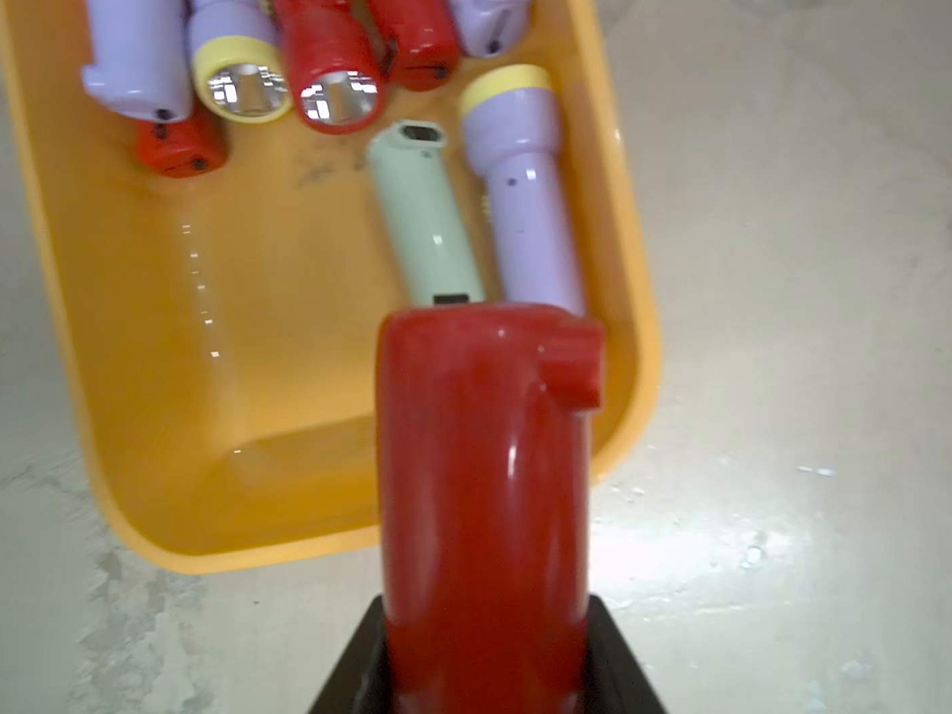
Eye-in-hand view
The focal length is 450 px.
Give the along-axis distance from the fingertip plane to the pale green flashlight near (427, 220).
147 mm
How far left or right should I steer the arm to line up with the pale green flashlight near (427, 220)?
30 mm left
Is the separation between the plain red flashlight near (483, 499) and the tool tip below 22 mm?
No
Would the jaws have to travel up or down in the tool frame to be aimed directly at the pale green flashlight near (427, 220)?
Up
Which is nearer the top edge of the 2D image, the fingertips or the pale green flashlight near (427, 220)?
The pale green flashlight near (427, 220)
